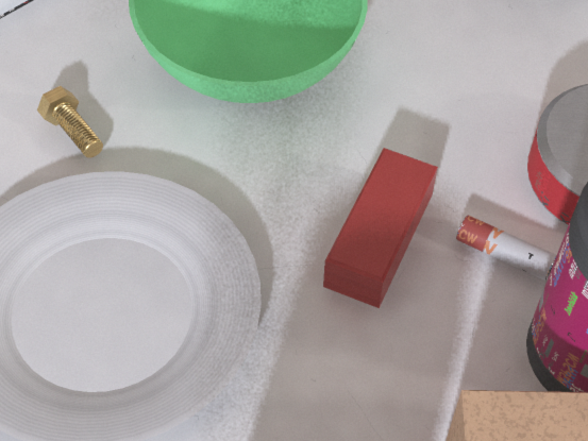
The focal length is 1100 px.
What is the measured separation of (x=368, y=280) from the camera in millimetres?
524

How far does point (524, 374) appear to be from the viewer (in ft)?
1.712

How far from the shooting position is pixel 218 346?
51.5cm

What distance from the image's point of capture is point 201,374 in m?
0.506

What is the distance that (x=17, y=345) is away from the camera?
0.523 meters

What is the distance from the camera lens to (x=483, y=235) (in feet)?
1.811

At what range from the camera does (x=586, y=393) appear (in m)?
0.443

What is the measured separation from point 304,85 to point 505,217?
0.127 meters

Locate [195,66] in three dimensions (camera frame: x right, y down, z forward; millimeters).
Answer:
(-56, -88, 626)

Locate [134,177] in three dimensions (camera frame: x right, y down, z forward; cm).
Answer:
(-8.2, -2.2, 56.7)

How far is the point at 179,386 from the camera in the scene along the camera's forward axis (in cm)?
50.4

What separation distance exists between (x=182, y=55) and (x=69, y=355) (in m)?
0.194

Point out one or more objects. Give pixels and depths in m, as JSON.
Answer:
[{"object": "bowl", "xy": [248, 31], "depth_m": 0.644}, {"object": "block", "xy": [380, 227], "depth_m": 0.537}, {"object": "bolt", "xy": [69, 119], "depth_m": 0.590}, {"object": "battery", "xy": [506, 247], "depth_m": 0.548}]
